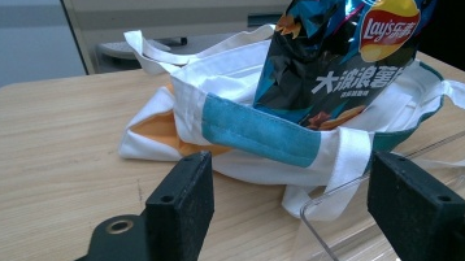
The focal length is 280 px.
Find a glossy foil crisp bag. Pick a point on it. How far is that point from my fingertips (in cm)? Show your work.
Where the fingertips would meet: pixel (286, 173), depth ≈ 11.4 cm
Glossy foil crisp bag: pixel (343, 47), depth ≈ 21.2 cm
Ahead = object depth - fingertip depth = 21.2 - 11.4 = 9.8 cm
Right of the fingertips ≈ 5.1 cm
Down from the fingertips ≈ -8.9 cm
Distance = √(ahead² + right² + down²) = √(9.8² + 5.1² + (-8.9)²) = 14.2 cm
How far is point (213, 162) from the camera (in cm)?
27.1
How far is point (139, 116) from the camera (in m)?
0.292
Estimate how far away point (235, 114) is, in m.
0.210
